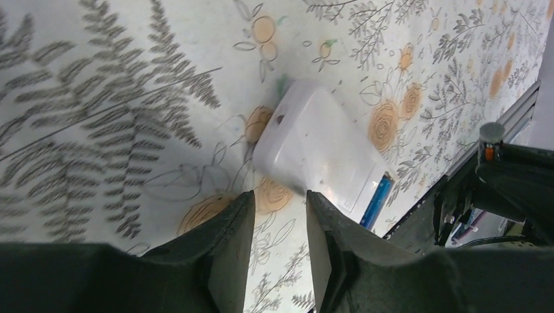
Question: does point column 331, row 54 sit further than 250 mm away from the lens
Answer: no

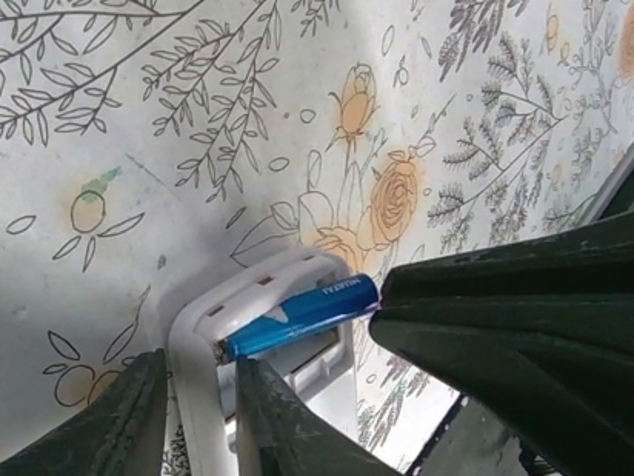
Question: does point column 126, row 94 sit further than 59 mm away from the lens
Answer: yes

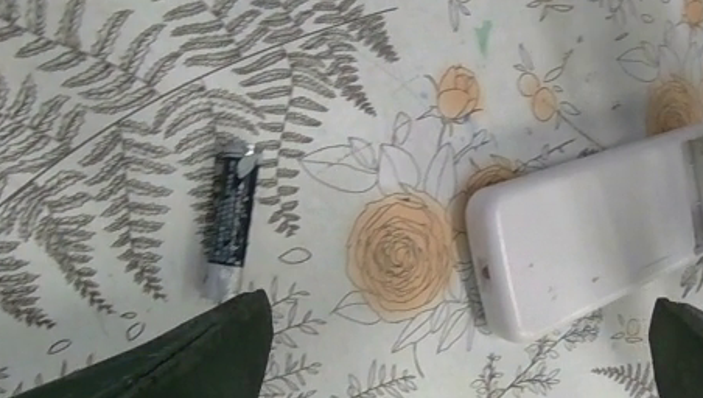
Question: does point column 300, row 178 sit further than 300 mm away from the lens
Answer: no

